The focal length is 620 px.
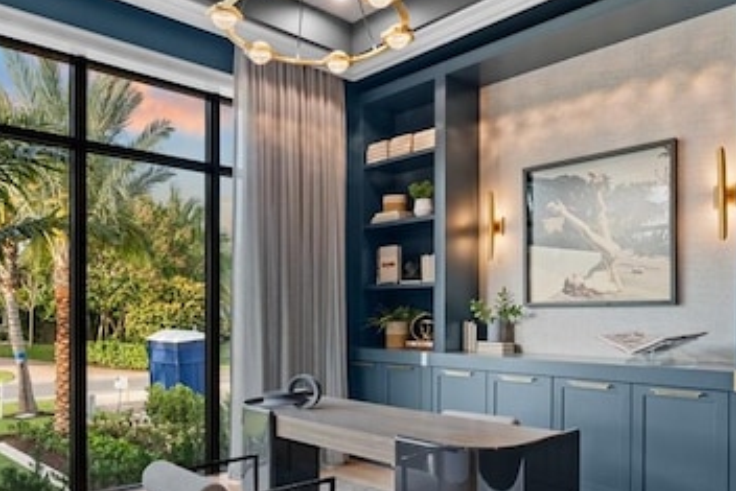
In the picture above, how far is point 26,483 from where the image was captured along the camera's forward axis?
3531 mm

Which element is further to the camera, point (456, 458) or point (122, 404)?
point (122, 404)

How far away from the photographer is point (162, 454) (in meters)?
4.23

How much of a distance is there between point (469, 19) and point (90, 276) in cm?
298

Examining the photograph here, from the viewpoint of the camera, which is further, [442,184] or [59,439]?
[442,184]

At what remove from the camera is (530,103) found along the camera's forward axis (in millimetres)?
4739

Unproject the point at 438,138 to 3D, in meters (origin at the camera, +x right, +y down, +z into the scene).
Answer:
(0.50, -0.76, 4.77)

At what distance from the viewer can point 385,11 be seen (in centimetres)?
476

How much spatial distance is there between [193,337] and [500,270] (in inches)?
92.3

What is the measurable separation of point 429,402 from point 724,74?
2.68 meters

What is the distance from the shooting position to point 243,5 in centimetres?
440

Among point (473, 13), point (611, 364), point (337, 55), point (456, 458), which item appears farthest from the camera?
point (473, 13)

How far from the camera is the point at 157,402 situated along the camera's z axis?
4.24 metres

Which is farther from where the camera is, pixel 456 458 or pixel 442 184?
pixel 442 184

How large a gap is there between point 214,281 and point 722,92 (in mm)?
3417

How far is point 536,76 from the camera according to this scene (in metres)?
4.72

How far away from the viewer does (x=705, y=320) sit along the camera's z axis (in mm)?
3747

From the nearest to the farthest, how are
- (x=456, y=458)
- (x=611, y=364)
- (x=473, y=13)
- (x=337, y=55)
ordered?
(x=456, y=458), (x=337, y=55), (x=611, y=364), (x=473, y=13)

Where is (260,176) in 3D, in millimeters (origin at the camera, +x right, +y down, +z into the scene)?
(-793, -484, 4534)

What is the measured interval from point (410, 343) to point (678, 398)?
2.11 metres

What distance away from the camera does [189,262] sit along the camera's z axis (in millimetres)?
4487

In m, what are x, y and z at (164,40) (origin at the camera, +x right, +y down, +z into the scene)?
(-1.37, -1.35, 4.21)

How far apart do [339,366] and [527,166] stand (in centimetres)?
205
